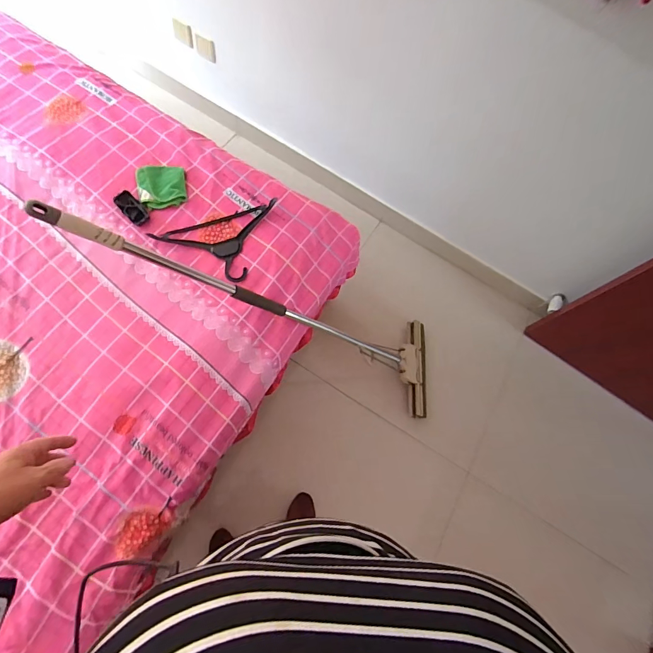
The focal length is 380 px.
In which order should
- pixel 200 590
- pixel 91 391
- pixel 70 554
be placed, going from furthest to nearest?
1. pixel 91 391
2. pixel 70 554
3. pixel 200 590

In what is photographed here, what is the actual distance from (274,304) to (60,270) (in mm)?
574

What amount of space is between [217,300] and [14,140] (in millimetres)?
800

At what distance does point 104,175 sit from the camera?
1.126 meters

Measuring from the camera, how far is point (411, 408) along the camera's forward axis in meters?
1.503

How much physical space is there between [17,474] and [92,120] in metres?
1.202

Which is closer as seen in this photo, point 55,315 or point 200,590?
point 200,590

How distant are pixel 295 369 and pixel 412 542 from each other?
830 mm

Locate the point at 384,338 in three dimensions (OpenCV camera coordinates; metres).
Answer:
(0.314, 0.063, 2.092)

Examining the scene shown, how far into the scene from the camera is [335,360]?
158.3 centimetres

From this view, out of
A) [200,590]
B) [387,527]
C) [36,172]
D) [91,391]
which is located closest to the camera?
[200,590]

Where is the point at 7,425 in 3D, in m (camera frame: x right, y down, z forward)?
(-0.727, 0.224, 0.868)

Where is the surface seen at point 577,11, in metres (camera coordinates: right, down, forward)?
(0.879, -1.102, 1.342)

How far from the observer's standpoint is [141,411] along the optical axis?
90.9 centimetres

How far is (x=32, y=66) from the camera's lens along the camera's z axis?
1261 millimetres

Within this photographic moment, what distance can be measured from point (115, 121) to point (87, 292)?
608mm

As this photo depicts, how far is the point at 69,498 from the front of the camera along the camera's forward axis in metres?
0.835

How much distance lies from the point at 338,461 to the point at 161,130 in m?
1.394

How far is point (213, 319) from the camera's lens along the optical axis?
3.298 ft

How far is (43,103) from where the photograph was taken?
1.197 meters

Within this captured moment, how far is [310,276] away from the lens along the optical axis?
3.718ft

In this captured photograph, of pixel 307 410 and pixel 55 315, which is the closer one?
pixel 55 315
